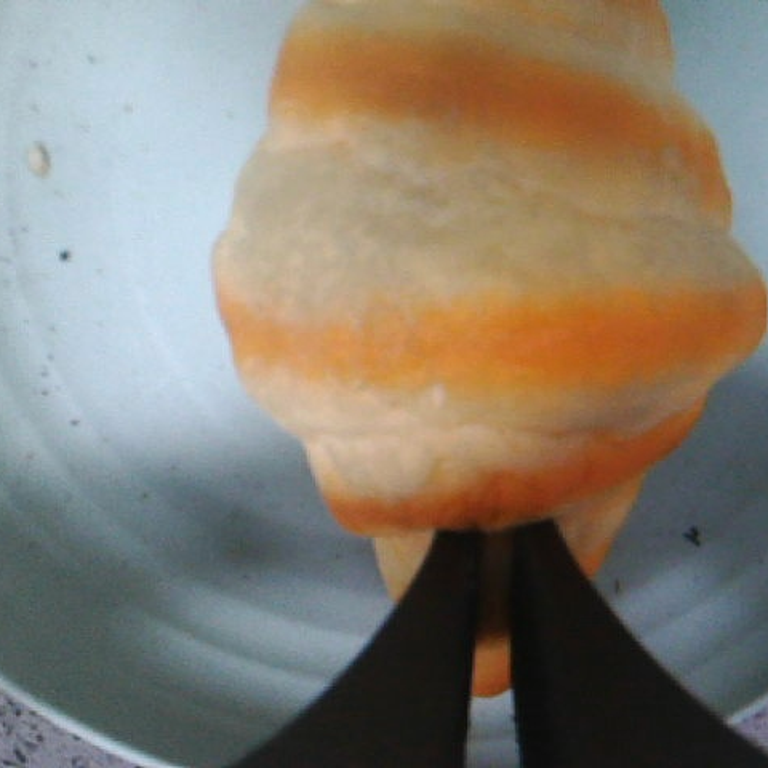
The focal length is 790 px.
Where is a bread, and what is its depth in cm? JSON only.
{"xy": [490, 295], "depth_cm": 10.9}
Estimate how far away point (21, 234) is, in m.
0.130
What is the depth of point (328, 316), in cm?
10.9
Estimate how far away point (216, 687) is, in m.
0.132
